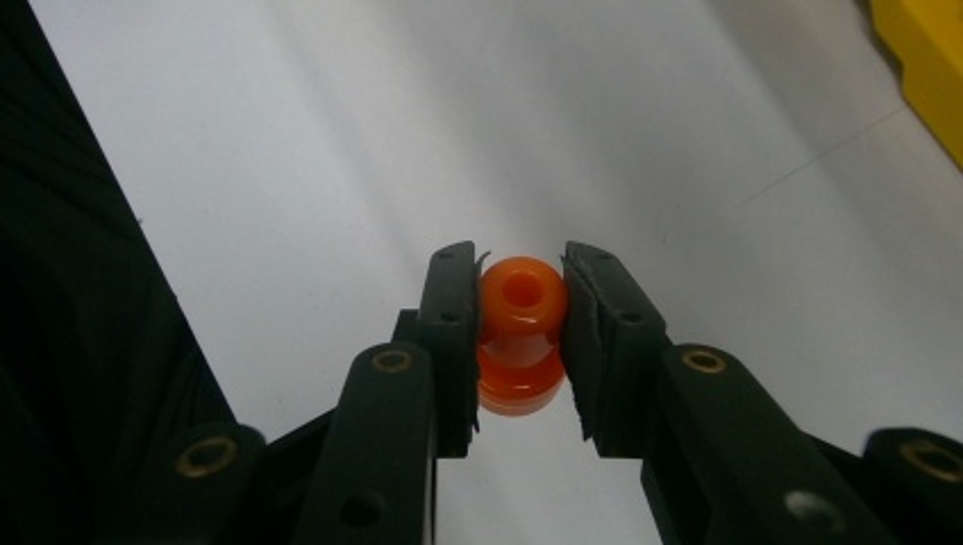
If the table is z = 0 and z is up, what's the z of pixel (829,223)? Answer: 0.000 meters.
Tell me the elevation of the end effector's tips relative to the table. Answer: 0.079 meters.
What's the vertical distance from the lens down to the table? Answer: 0.192 meters.
